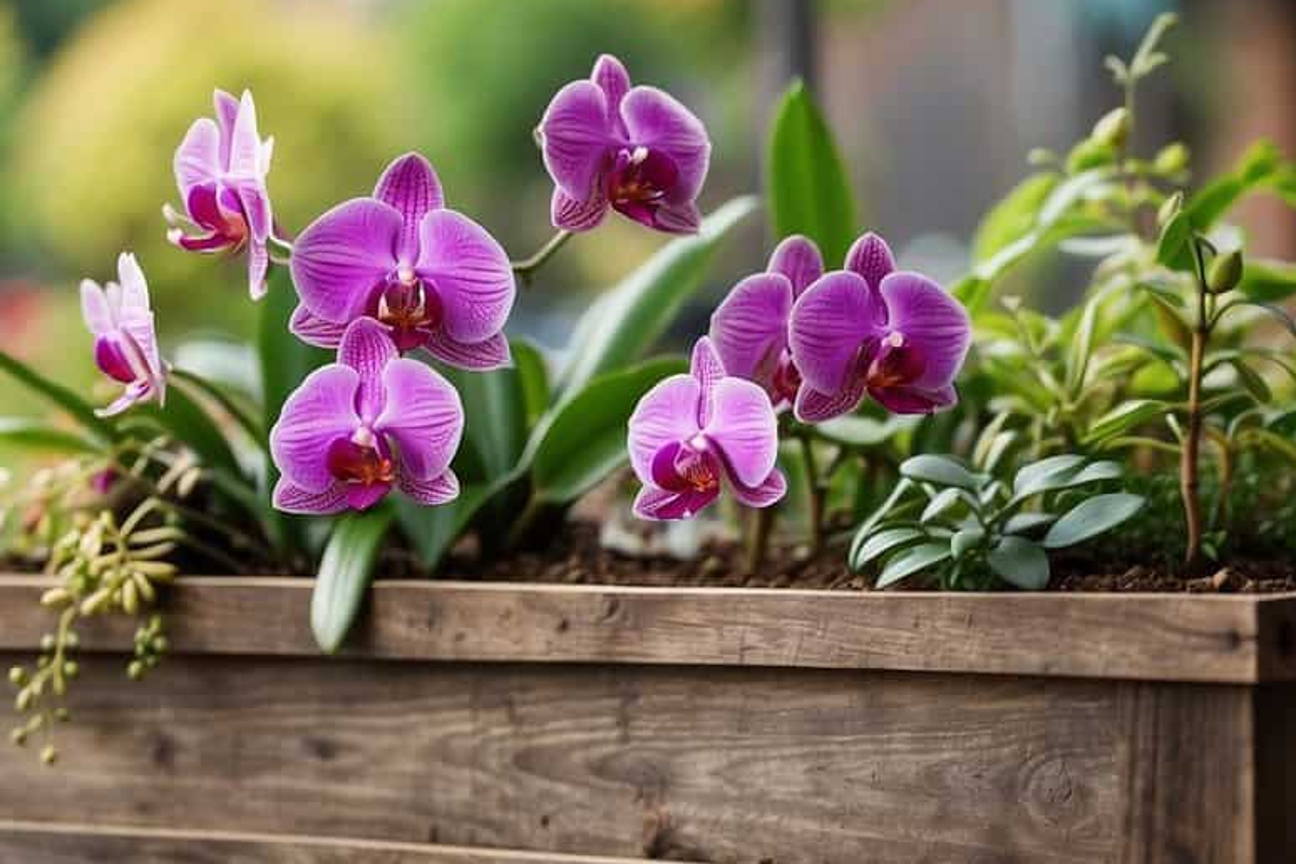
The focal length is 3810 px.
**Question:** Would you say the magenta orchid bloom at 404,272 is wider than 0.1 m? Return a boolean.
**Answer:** False

